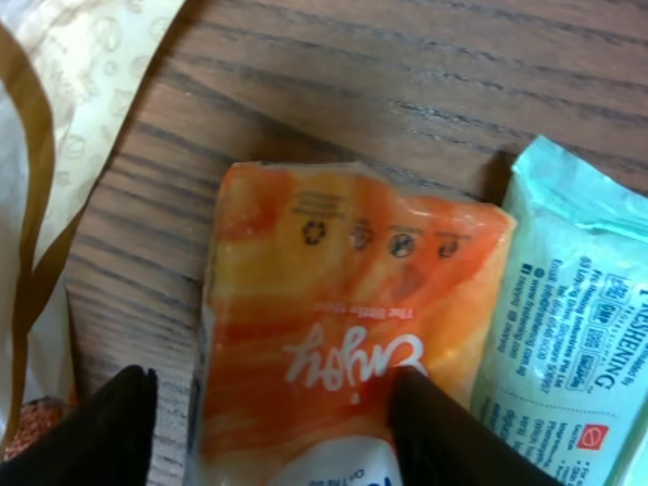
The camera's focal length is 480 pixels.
### Does the teal packet located at [617, 383] sit on the left-hand side of the gripper in this picture?
No

### Does the orange packet located at [352, 282] sit on the left-hand side of the gripper in this picture?
No

